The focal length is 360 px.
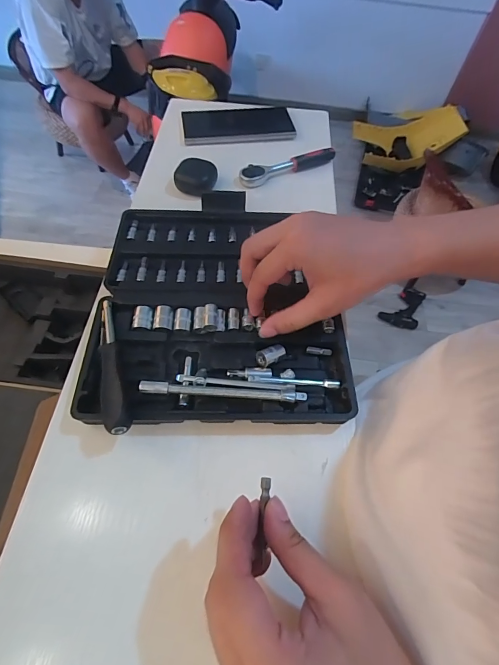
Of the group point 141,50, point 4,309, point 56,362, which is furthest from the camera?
point 141,50

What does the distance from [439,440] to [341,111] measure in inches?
110.77

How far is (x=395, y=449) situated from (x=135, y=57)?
2061 mm

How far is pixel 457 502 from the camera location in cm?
20.9

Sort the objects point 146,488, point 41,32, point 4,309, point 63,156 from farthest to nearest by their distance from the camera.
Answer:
point 63,156 → point 41,32 → point 4,309 → point 146,488

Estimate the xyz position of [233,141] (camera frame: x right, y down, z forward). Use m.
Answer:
(-0.022, -0.271, 0.508)

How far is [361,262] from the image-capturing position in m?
0.274

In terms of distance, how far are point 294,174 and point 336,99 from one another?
2457 mm

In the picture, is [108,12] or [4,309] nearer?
[4,309]

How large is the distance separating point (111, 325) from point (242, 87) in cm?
252.7

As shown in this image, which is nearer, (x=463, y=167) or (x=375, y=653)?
(x=375, y=653)

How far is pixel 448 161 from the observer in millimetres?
2188

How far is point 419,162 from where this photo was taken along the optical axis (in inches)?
79.99

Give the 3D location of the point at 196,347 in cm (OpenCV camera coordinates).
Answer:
(-4.8, 1.3, 32.6)

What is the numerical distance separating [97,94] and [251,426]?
1.718 meters

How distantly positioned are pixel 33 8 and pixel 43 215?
83.4 cm

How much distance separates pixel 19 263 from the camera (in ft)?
2.246

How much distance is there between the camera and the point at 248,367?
0.311 meters

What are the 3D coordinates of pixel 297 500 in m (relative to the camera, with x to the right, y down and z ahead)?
(0.036, 0.126, 0.269)

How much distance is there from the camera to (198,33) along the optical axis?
4.494 ft

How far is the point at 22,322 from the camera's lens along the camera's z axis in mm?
685

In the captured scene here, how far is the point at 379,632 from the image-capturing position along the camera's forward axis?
182 millimetres

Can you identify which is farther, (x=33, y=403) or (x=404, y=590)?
(x=33, y=403)
